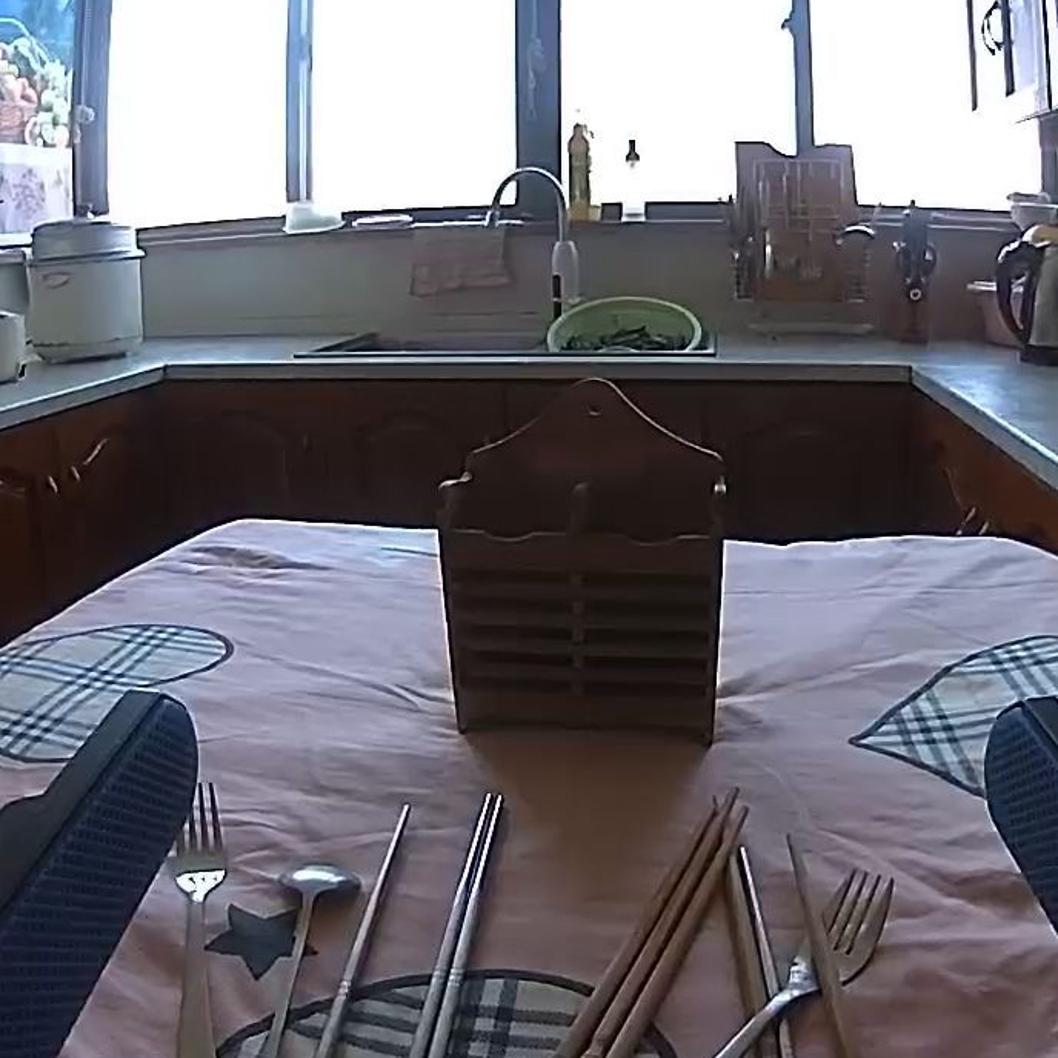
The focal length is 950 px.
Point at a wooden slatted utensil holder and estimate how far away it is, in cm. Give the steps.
Pixel: (586, 598)
Opposite edges: (573, 729), (587, 378)
Span in the image = √((587 − 573)² + (729 − 378)²) = 351 px
Physical span ≈ 19.0 cm
Depth = focal length × physical span / span in the image = 950 × 19.0 / 351 = 51.4 cm
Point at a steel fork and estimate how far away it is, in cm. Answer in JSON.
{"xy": [199, 935], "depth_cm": 30.9}
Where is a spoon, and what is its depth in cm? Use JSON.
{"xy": [286, 1015], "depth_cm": 27.2}
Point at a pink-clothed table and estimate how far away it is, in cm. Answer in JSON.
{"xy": [337, 689], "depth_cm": 53.4}
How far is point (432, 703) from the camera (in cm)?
52.2
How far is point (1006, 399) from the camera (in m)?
1.214
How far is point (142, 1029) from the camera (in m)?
0.255
